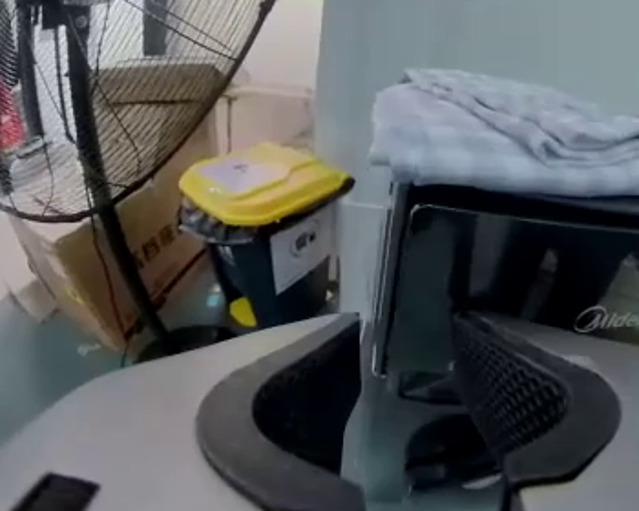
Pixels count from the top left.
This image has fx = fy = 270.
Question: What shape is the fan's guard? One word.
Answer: Round

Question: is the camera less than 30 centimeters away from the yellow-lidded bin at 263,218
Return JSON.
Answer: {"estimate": false}

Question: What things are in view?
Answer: A fan, a cardboard box, a bin with a yellow lid, a folded checked cloth on a black appliance, and the black gripper fingers are in view.

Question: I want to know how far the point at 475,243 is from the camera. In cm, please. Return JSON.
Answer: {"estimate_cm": 8.8}

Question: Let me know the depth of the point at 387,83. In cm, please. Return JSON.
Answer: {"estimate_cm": 68.2}

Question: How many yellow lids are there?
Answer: There is one yellow lid.

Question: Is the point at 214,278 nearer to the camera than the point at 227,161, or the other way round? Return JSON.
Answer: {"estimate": "point at 227,161"}

